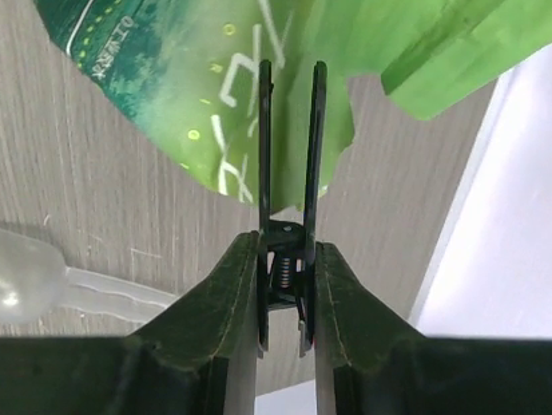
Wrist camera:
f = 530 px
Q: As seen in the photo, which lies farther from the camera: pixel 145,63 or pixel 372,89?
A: pixel 372,89
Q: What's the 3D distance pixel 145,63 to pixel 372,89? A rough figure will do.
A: 26 centimeters
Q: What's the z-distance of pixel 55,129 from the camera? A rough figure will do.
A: 33 centimeters
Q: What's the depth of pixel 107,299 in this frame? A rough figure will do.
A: 43 centimeters
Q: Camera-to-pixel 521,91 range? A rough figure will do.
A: 49 centimeters
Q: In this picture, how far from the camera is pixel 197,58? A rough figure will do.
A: 19 centimeters
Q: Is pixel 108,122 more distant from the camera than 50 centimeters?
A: no
